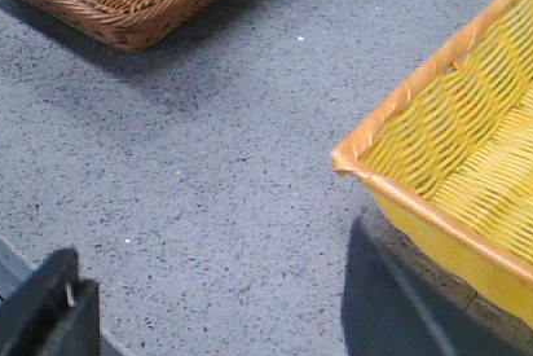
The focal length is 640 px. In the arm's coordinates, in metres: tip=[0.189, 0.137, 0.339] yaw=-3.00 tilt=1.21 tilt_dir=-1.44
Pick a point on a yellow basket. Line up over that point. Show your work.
Yellow basket: at (476, 157)
Going straight down, the gripper lands: below the picture
Gap right in the picture ≈ 0.173 m
Gap up in the picture ≈ 0.232 m
Picture right, in the arm's axes = (cos(yaw), sin(yaw)) = (cos(-3.00), sin(-3.00)) = (-0.990, -0.141)
Picture up, in the arm's axes = (-sin(yaw), cos(yaw)) = (0.141, -0.990)
Move = gap right × picture right + gap up × picture up = 0.173 × (-0.990, -0.141) + 0.232 × (0.141, -0.990) = (-0.139, -0.254) m
New position = tip + move = (0.189, 0.137) + (-0.139, -0.254) = (0.050, -0.117) m
Length of the move = √((-0.139)² + (-0.254)²) = 0.290 m
Already lined up (within 0.02 m)? 0.290 ≥ 0.02, so no
